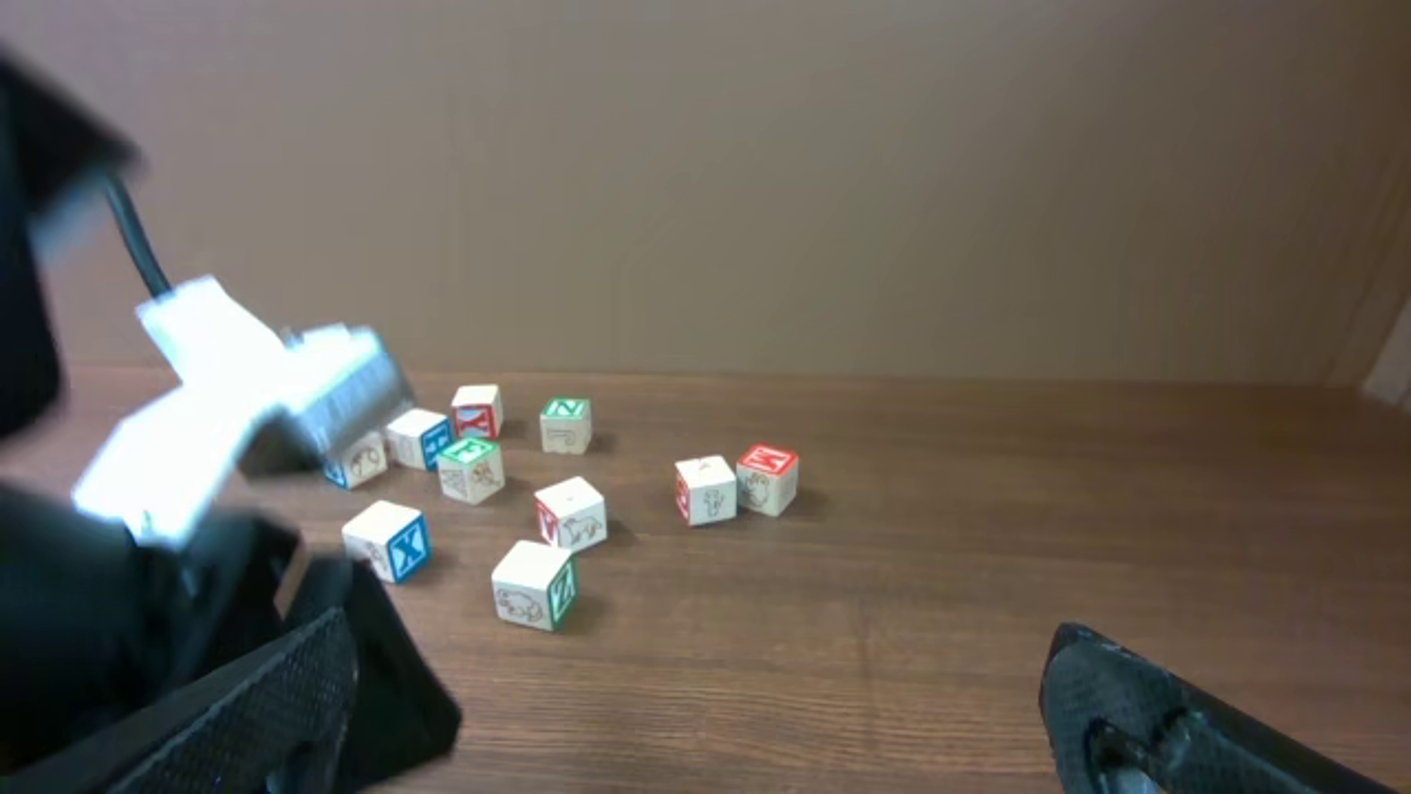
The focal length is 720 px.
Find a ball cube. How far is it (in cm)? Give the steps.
Location: (766, 470)
Edges: (764, 512), (769, 446)
Apparent span = √((769 − 764)² + (512 − 446)²) = 66 px
Actual span ≈ 4.1 cm
Distance = focal length × actual span / apparent span = 720 × 4.1 / 66 = 44.7 cm
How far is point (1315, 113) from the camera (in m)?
0.526
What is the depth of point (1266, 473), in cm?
48.8
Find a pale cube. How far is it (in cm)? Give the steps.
Location: (708, 486)
Edges: (702, 460), (711, 521)
Apparent span = √((711 − 702)² + (521 − 460)²) = 62 px
Actual span ≈ 3.7 cm
Distance = focal length × actual span / apparent span = 720 × 3.7 / 62 = 43.0 cm
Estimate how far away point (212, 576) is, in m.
0.148
